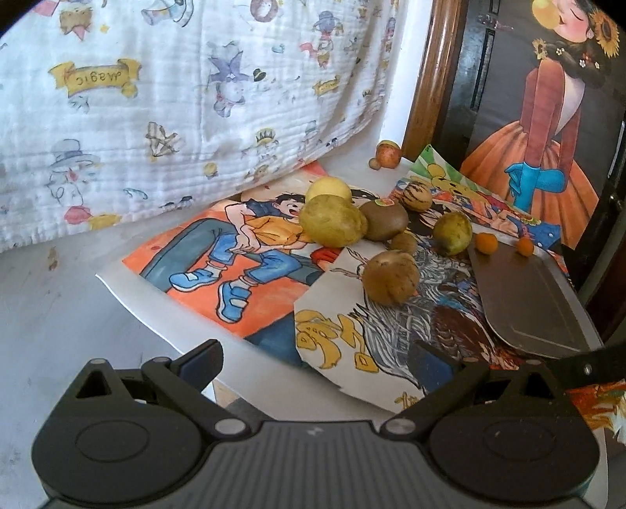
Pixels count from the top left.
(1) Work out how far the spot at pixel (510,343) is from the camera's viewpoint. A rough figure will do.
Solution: approx. 21 centimetres
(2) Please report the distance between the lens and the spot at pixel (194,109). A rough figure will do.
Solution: approx. 20 centimetres
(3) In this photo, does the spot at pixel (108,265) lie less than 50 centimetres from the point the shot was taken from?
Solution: yep
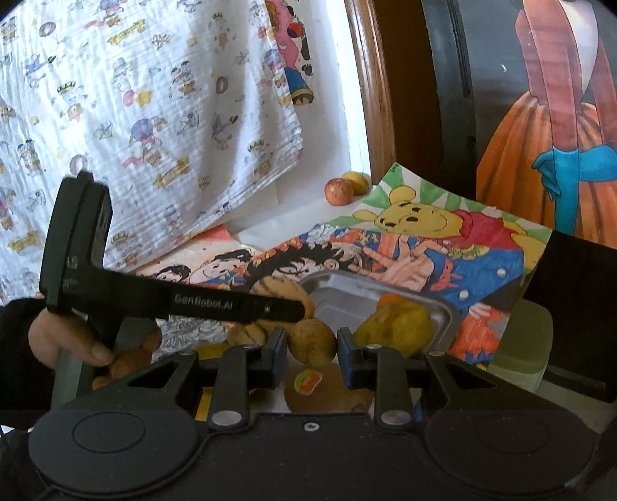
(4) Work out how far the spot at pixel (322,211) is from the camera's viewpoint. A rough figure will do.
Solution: approx. 61 centimetres
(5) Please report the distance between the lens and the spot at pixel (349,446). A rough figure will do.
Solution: approx. 5 centimetres
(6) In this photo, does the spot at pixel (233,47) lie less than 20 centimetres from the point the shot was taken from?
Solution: nope
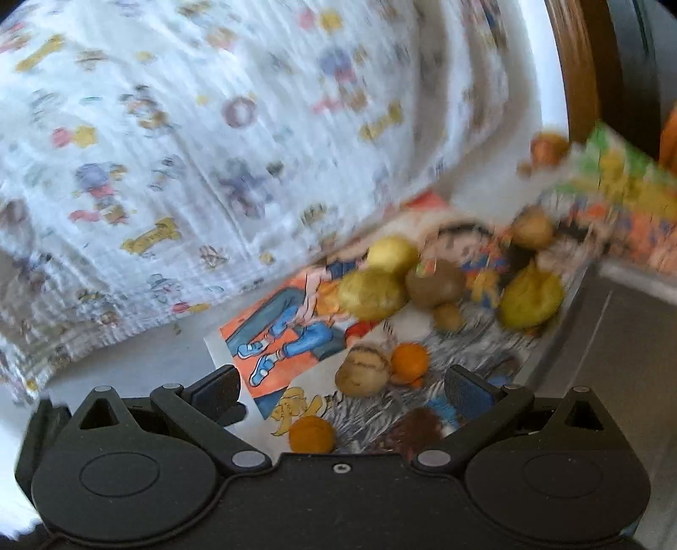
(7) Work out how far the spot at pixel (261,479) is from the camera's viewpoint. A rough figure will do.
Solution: approx. 5 centimetres
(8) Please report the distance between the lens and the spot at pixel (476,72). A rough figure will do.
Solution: approx. 36 centimetres
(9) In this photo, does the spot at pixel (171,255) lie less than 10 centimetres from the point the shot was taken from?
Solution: nope
